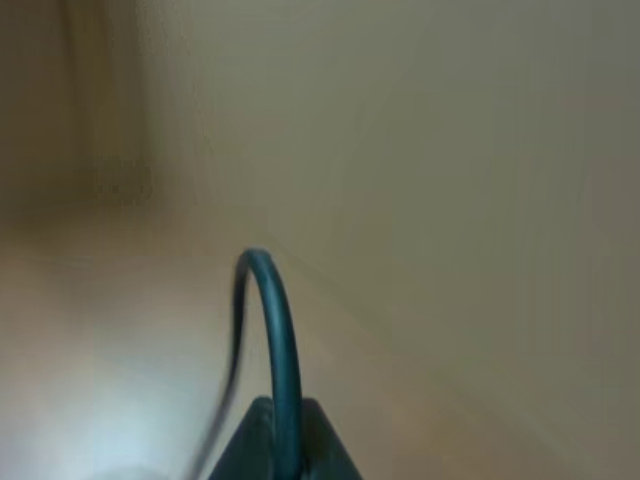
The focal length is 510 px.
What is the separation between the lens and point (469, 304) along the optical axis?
0.545 m

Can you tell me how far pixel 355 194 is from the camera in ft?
1.977

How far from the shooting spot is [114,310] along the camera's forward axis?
2.114 ft

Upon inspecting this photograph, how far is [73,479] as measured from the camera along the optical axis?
478 mm

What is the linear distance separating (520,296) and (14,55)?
75.3cm

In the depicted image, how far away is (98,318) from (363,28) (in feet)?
1.535

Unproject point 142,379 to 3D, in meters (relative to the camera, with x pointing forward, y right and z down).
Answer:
(0.573, -0.206, 0.161)

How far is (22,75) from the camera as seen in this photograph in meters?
0.734

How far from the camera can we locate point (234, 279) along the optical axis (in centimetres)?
71.4

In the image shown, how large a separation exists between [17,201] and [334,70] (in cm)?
57.5

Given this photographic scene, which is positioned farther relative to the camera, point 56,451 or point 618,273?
point 56,451

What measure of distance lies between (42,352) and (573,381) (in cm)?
57.5

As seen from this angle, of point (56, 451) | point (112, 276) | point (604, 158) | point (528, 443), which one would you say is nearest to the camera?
point (604, 158)

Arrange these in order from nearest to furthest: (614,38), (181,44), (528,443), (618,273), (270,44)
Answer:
(614,38) < (618,273) < (528,443) < (270,44) < (181,44)

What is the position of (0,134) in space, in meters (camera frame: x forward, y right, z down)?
(0.754, -0.500, -0.165)

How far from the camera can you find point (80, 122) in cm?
83.2

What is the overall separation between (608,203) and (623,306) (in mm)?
89

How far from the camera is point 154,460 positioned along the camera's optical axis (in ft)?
1.648

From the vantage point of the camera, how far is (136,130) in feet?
3.002

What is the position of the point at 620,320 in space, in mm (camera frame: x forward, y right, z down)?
(434, 249, 66)

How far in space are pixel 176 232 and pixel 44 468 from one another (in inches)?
15.09

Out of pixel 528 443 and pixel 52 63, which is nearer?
pixel 528 443

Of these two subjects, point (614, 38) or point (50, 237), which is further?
point (50, 237)
